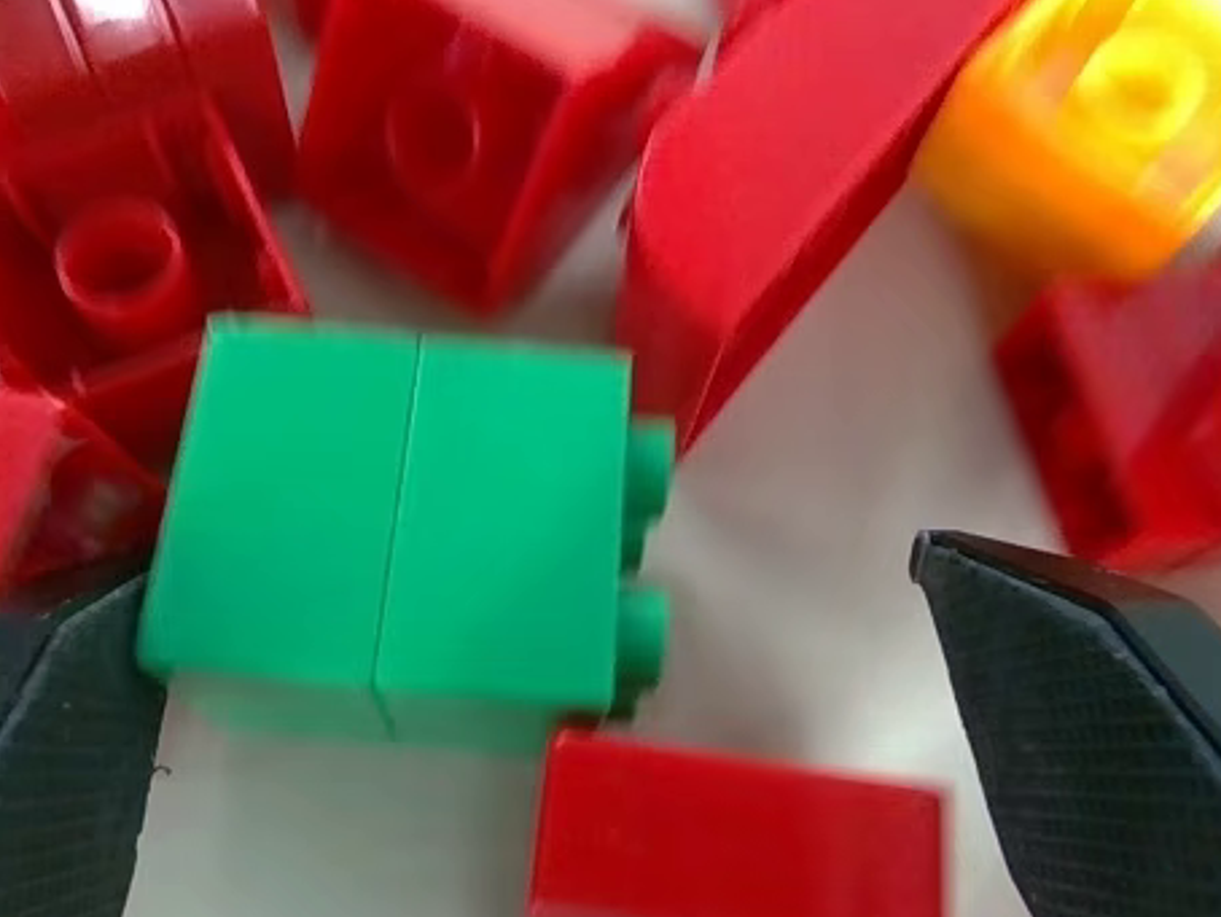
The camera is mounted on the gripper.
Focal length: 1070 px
Input: Figure out the length of the green block at <275, 536>. Roughly is fine.
Output: 31 mm
Input: Depth of the green block at <275, 536> from the viewer? Roughly is fine.
Output: 88 mm
Input: I'd like to know the width of the green block at <275, 536>. Roughly is fine.
Output: 19 mm
